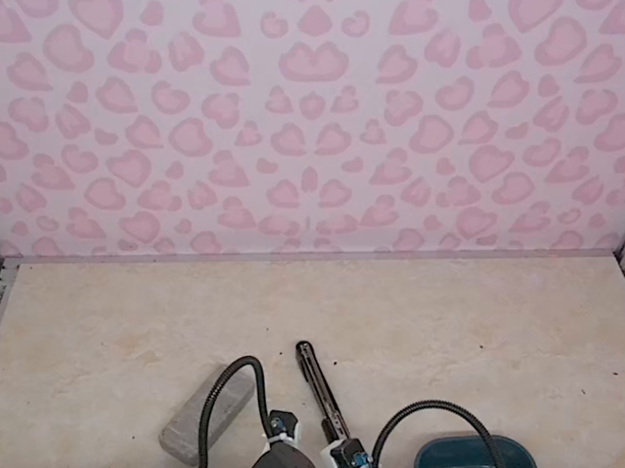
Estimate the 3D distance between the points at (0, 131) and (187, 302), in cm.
40.9
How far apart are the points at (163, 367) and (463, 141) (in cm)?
61.4
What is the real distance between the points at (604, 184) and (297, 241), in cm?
54.5
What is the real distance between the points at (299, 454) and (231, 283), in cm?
52.3
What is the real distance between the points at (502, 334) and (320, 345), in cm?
31.0
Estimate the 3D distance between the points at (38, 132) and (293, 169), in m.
0.42
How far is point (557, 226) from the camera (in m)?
1.23
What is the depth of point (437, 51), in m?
0.98
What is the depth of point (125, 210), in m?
1.19
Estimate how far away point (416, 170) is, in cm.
113.2
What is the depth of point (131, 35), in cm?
95.3
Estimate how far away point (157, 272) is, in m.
1.23
